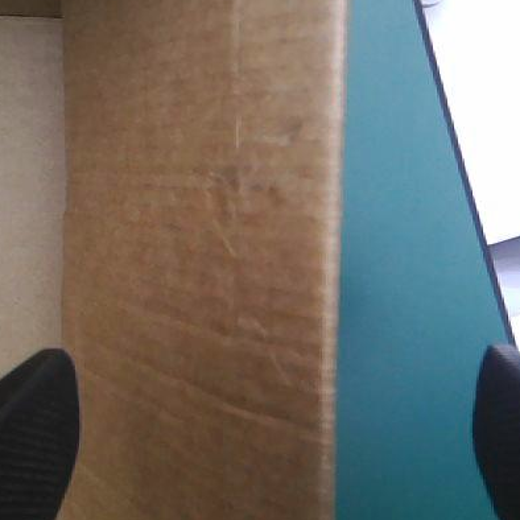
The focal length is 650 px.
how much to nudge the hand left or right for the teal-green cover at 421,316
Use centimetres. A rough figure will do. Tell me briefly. Probably 5 centimetres to the right.
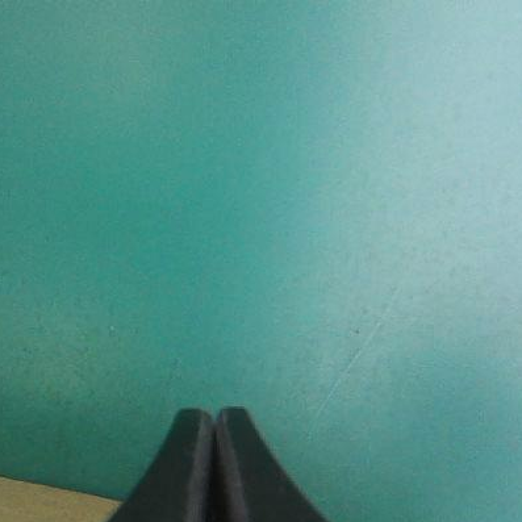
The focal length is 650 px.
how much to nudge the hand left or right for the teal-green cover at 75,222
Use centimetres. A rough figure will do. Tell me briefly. Probably 7 centimetres to the left.
